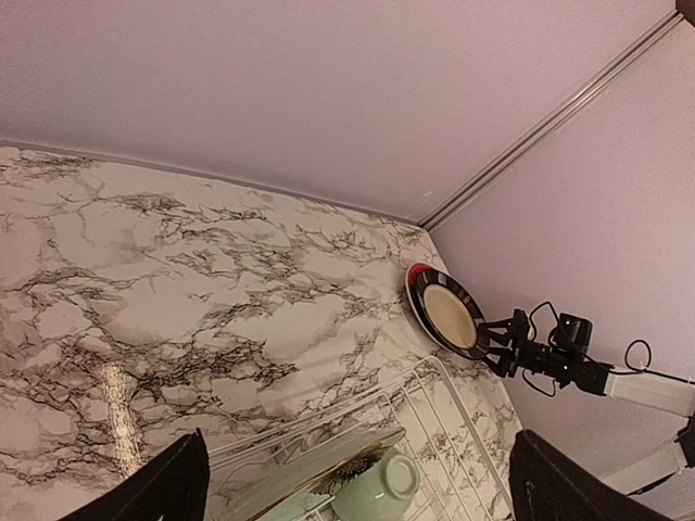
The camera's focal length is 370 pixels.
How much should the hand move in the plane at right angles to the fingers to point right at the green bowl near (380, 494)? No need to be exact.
Lining up the fingers on the green bowl means moving them 1in right and 10in down.

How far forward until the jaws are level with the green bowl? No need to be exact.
The approach-axis offset between the TCP and the green bowl is 6in.

